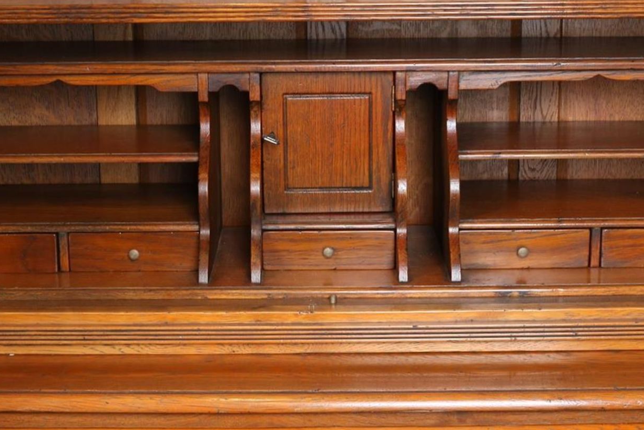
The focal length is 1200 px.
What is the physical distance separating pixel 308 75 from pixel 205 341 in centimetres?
59

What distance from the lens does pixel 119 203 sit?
275 cm

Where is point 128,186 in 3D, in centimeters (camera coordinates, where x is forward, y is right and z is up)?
(291, -47, 7)

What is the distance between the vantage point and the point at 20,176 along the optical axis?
2.93m

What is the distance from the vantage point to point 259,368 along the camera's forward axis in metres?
2.40

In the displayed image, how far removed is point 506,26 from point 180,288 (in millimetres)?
1006

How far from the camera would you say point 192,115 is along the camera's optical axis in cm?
289

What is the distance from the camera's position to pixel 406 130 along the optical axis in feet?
9.13

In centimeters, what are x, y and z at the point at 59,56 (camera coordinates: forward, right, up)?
(258, -56, 34)

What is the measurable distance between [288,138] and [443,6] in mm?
437

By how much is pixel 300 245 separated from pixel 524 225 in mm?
486

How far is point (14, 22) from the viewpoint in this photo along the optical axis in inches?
93.7

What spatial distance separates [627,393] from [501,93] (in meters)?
0.89

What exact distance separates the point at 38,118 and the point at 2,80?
1.31ft

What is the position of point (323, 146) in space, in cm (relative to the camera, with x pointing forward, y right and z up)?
(255, 0, 15)

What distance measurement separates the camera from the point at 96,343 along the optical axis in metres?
2.47

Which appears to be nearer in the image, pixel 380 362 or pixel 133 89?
pixel 380 362

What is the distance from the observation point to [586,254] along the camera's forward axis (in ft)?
8.57

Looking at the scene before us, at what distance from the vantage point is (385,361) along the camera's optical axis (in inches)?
95.7
